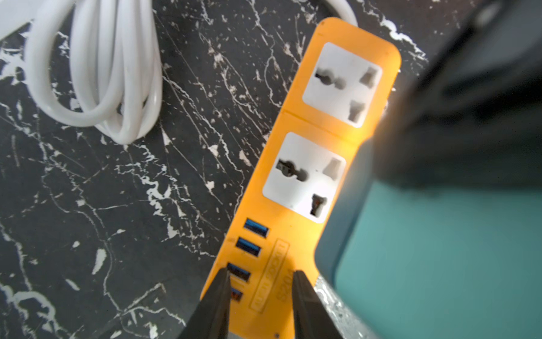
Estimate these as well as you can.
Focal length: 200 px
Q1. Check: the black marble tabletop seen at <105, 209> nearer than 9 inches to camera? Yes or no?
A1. yes

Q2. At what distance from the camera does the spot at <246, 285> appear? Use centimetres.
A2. approximately 8.2 centimetres

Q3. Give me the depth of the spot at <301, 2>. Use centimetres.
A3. approximately 12.4 centimetres

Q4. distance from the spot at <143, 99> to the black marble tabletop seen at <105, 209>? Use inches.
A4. approximately 2.5 inches

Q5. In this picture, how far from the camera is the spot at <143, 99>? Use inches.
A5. approximately 4.0 inches

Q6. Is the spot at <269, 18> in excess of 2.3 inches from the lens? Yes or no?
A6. yes

